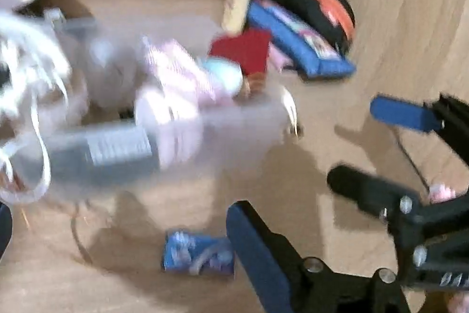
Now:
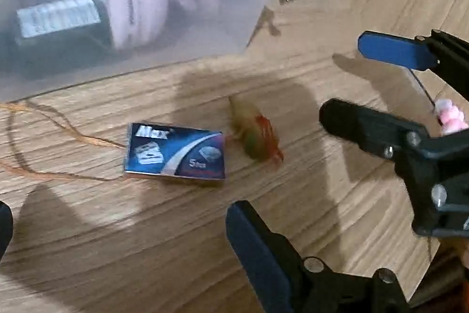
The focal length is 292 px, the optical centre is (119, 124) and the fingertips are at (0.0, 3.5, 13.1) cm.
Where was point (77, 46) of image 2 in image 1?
[132, 168]
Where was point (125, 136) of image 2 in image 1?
[164, 240]
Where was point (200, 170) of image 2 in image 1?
[217, 271]
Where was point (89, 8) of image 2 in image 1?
[144, 141]
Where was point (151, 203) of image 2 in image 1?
[180, 289]
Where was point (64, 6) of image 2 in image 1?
[124, 137]
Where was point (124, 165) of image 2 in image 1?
[161, 262]
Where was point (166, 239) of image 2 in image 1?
out of view
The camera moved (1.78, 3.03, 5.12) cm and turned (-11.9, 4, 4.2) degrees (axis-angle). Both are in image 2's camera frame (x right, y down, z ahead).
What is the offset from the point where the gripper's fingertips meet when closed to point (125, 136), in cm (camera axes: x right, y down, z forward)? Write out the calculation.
Same point in image 1: (164, 240)
Lens distortion: too large to triangulate
Depth by eye ≈ 15.3 cm
Right of the camera = (x - centre x) × depth / focal length = (125 - 119) × 15.3 / 292 = 0.3 cm
Down from the camera = (y - centre y) × depth / focal length = (136 - 124) × 15.3 / 292 = 0.6 cm
From the fingertips = (right, down, depth) - fingertips = (0.3, 0.6, 15.3) - (0.0, 3.5, 13.1) = (0.3, -2.9, 2.2) cm
Would the fingertips close on that exact spot? no
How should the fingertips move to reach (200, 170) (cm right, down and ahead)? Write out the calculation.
Same point in image 1: (217, 271)
Lens distortion: too large to triangulate
Depth by eye ≈ 13.0 cm
Right of the camera ≈ 3.8 cm
Down from the camera ≈ 2.2 cm
From the fingertips = (right, down, depth) - fingertips = (3.8, 2.2, 13.0) - (0.0, 3.5, 13.1) = (3.8, -1.3, -0.1) cm
Would the fingertips close on that exact spot? maybe
